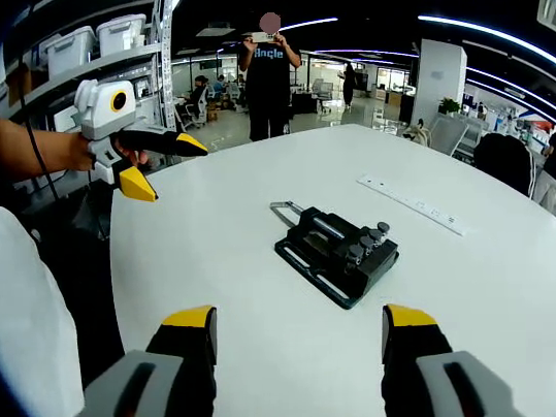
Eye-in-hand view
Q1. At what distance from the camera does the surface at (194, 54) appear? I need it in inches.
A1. Roughly 180.3 in.

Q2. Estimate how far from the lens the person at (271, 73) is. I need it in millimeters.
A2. Roughly 1323 mm.

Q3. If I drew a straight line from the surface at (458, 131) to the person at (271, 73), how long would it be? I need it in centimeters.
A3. Roughly 129.6 cm.

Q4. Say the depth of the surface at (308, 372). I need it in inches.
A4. Roughly 7.1 in.

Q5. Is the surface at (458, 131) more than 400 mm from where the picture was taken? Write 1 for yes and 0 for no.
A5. 1

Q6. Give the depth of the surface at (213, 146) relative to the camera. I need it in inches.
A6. Roughly 120.1 in.

